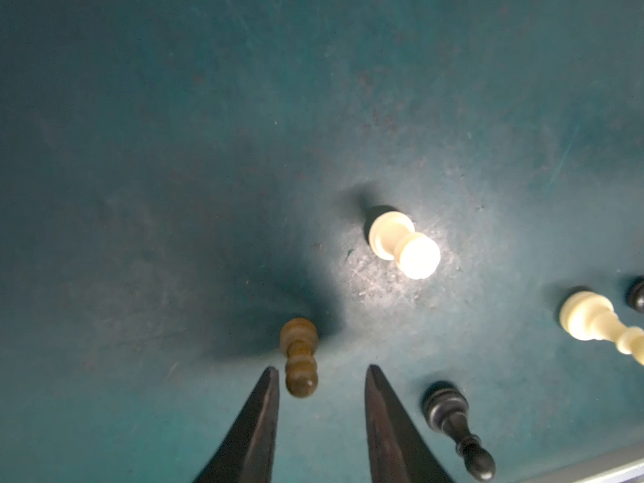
fingertip proximity the white pawn at (397, 244) or the brown pawn at (298, 333) ... the brown pawn
